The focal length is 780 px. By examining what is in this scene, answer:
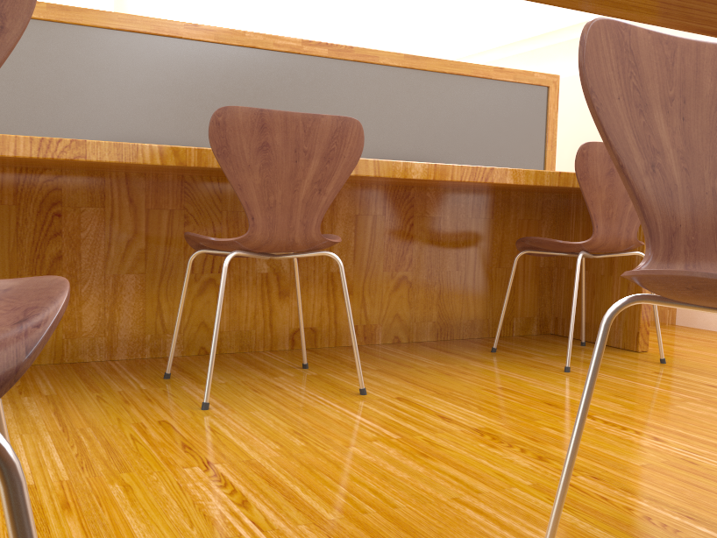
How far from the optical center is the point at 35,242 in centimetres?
219

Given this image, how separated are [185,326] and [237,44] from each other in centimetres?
90

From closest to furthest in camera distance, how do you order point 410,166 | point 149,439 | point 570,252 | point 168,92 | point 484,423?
point 149,439 < point 484,423 < point 410,166 < point 168,92 < point 570,252

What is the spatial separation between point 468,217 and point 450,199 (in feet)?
0.34

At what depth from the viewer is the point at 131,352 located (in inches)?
92.0

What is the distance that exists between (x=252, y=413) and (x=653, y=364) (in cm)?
140

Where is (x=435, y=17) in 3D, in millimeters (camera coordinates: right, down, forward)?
(510, -1669, 5207)

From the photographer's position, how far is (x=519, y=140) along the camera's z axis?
301 centimetres

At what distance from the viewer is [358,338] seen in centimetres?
269

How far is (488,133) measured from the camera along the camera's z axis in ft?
9.66

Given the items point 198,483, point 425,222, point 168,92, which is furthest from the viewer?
point 425,222

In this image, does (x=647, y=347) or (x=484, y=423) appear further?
(x=647, y=347)

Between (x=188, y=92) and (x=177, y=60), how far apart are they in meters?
0.10

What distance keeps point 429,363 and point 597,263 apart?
0.87 meters

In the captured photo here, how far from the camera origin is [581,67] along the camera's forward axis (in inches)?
35.5

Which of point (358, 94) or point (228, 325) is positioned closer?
point (228, 325)

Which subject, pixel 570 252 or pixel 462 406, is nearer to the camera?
pixel 462 406

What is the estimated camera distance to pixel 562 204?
3.04m

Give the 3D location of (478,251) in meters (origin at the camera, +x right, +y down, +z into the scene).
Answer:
(0.45, -0.06, 2.90)

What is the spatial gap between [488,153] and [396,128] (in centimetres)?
41

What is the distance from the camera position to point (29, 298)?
1.63ft

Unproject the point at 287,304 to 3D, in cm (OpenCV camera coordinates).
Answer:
(-23, 12, 256)

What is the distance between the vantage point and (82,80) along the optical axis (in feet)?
7.43
